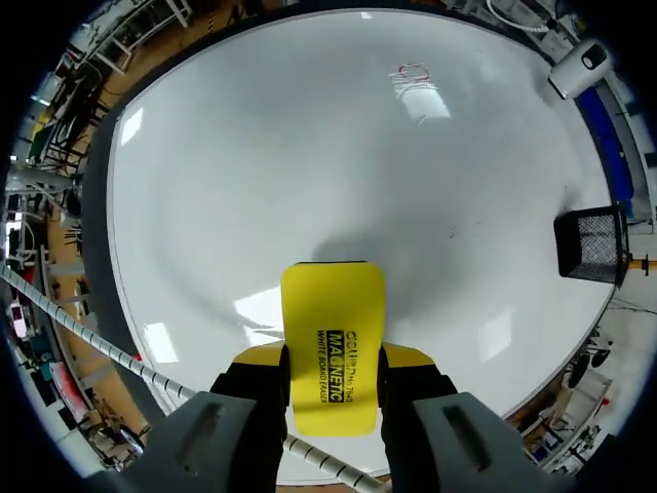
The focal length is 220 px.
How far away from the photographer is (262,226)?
150 mm

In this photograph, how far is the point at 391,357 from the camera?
3.34 inches

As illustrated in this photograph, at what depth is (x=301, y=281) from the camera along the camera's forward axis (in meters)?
0.094

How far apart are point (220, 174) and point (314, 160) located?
7.8 cm

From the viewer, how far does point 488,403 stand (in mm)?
151

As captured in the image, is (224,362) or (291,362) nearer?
(291,362)

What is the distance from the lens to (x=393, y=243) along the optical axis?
14.9 cm

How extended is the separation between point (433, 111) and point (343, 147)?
9.4cm

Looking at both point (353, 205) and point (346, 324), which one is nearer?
point (346, 324)

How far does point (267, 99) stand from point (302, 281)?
6.40 inches

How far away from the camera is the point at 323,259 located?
15.0cm

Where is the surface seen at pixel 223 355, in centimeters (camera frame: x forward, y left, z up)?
(15.1, 9.4, -8.9)

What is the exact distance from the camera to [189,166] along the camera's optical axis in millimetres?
150

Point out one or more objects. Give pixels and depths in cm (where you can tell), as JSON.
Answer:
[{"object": "red ring", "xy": [413, 75]}, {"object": "mesh cup", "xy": [590, 245]}, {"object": "eraser", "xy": [334, 340], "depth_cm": 9.2}]

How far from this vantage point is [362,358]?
0.092 m

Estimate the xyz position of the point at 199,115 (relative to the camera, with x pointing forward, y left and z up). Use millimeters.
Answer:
(149, 131, 132)

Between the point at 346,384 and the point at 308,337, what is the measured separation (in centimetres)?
3.1
